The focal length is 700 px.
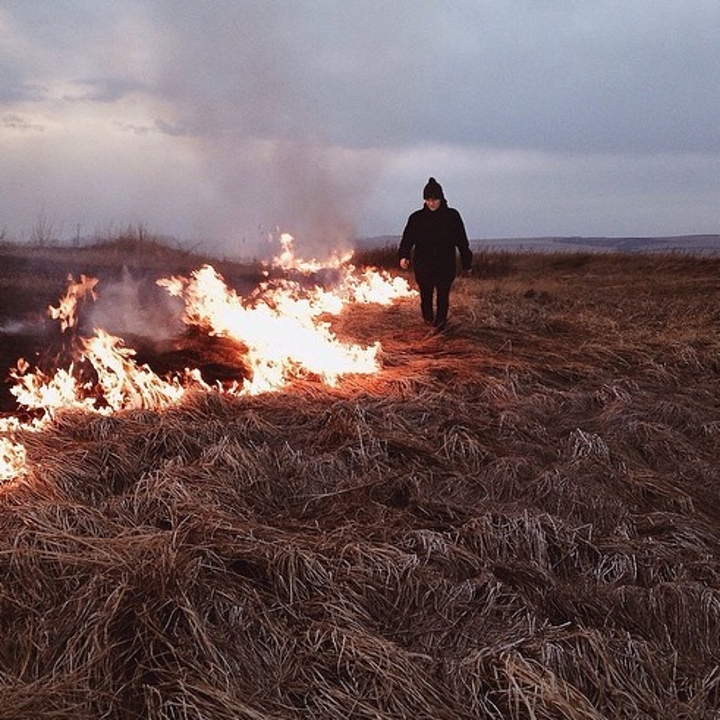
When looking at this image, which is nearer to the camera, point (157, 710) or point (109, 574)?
point (157, 710)

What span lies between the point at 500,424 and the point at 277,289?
9.12 m

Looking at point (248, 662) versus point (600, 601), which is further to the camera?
point (600, 601)

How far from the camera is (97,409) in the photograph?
549 cm

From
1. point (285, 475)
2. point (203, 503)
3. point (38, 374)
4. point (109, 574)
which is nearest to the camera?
point (109, 574)

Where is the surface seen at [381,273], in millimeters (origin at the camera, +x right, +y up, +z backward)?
(586, 2329, -18829)

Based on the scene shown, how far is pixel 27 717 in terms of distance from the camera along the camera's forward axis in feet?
6.90

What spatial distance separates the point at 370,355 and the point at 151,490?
3985 millimetres

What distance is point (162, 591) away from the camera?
2859 mm

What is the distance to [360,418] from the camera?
5254 mm

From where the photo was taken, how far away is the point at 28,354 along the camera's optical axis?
22.6 feet

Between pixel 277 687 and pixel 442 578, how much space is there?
103 centimetres

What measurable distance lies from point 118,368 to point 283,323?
2.28 m

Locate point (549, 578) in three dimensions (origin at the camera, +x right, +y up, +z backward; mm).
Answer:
(884, -1019, -3363)

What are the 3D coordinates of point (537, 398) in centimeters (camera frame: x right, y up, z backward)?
(157, -33, -631)

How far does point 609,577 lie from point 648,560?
10.1 inches

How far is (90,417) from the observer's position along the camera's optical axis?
5217mm

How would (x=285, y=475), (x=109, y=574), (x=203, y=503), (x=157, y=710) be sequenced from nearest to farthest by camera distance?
1. (x=157, y=710)
2. (x=109, y=574)
3. (x=203, y=503)
4. (x=285, y=475)

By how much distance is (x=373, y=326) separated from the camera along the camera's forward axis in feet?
34.8

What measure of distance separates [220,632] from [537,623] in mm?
1296

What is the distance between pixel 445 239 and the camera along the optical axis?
956cm

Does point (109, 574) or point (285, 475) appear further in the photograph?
point (285, 475)

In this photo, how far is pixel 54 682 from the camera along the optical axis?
7.67 feet
